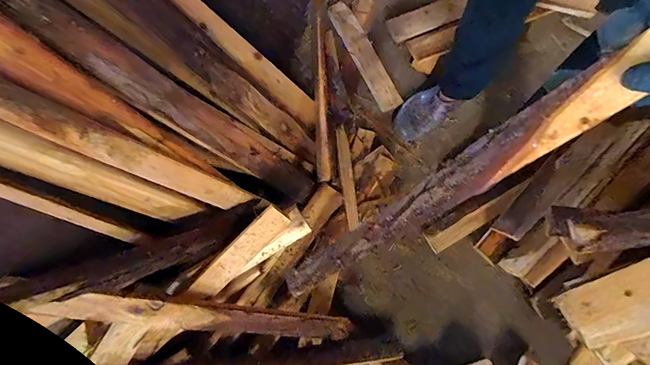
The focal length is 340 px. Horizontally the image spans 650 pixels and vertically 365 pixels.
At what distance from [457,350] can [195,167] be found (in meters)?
0.58

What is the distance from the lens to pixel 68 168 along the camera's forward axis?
0.44 meters

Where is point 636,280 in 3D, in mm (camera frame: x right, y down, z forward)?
(444, 140, 487)

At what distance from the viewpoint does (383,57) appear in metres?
0.81

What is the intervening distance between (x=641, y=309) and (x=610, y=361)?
118mm

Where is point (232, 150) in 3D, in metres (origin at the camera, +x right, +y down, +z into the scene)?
(-0.153, -0.052, 0.562)

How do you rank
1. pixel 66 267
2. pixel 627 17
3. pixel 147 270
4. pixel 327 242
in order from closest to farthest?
pixel 627 17, pixel 66 267, pixel 147 270, pixel 327 242

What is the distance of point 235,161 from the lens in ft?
1.87

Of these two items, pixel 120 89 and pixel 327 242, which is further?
pixel 327 242

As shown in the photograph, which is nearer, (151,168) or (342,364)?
(151,168)

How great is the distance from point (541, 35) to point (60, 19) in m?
0.94

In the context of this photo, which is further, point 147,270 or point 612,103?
point 147,270

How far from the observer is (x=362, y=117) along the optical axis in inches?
30.87

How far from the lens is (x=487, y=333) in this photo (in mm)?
669

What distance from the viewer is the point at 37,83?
1.226 ft

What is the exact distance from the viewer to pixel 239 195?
0.58 meters

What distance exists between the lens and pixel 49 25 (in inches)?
14.63

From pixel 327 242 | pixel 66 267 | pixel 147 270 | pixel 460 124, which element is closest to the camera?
pixel 66 267

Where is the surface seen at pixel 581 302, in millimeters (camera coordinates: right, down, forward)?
(367, 172, 490)

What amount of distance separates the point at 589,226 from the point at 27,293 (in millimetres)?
756

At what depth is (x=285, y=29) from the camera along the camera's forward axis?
0.82 m

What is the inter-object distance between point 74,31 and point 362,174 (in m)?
0.51

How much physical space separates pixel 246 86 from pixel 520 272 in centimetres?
61.5
